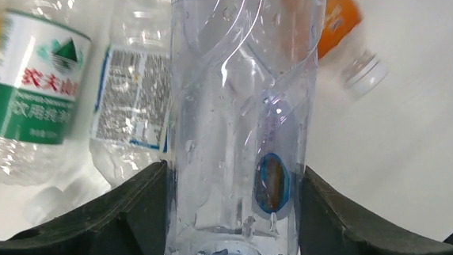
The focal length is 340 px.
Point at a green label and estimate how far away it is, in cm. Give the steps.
Position in the image: (25, 116)
Edges: (18, 139), (30, 91)
Size in pixels = √((30 − 18)² + (139 − 91)²) = 49 px
True size ≈ 3.6 cm
Distance = focal length × true size / size in pixels = 340 × 3.6 / 49 = 25.0 cm
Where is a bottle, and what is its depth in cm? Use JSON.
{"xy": [16, 151], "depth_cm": 25.1}
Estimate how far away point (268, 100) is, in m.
0.117
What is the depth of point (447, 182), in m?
0.310
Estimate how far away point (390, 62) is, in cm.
31.1
